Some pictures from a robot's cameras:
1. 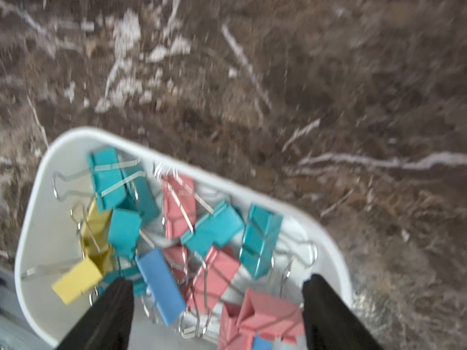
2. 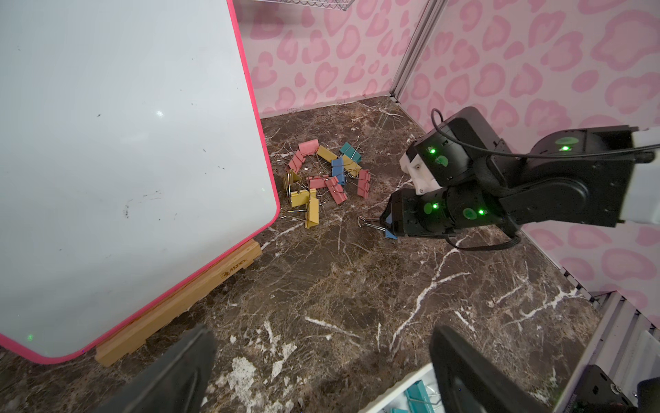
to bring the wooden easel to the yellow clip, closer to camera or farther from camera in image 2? farther
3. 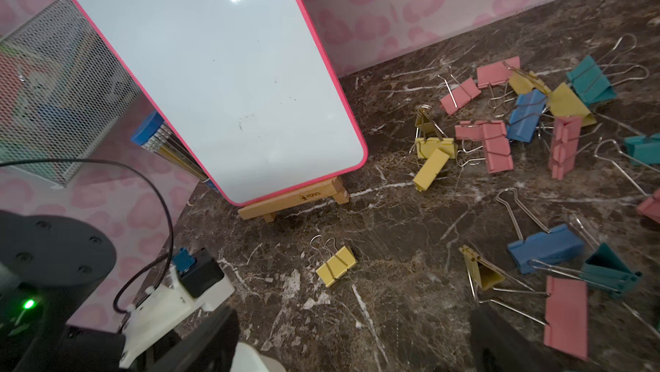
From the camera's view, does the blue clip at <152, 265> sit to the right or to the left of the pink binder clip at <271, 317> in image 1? left
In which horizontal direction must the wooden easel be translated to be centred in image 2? right
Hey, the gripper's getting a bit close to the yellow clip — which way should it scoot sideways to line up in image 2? right
